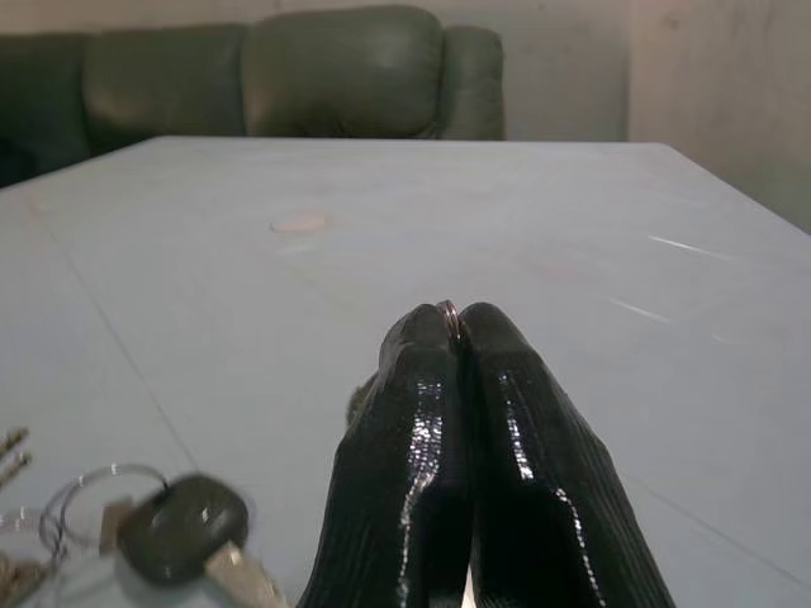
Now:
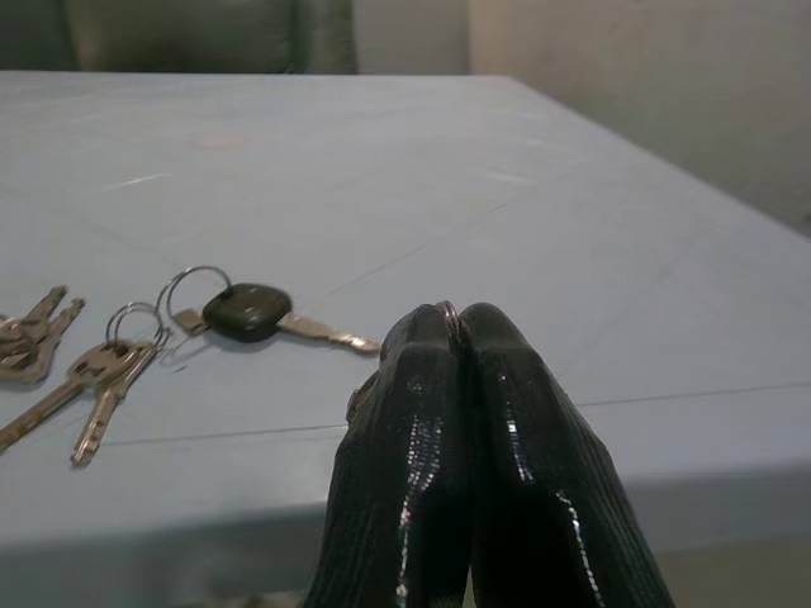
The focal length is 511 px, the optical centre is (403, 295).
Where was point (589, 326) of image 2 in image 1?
out of view
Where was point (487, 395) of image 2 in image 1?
on the gripper
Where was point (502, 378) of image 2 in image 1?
on the gripper
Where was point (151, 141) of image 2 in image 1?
[235, 223]
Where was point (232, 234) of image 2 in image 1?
[238, 375]
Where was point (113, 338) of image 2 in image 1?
[2, 545]
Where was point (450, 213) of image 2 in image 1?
hidden
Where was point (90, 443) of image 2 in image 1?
out of view
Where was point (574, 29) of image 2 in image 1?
[757, 95]
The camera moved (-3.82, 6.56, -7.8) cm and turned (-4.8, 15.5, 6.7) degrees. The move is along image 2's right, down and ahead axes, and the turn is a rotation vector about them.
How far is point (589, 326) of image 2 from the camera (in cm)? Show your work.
Match in image 1: out of view, so can't triangulate
Depth ~ 21.9 cm
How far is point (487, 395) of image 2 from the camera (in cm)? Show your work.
Match in image 1: it moves with the camera, so can't triangulate
Depth ~ 6.8 cm
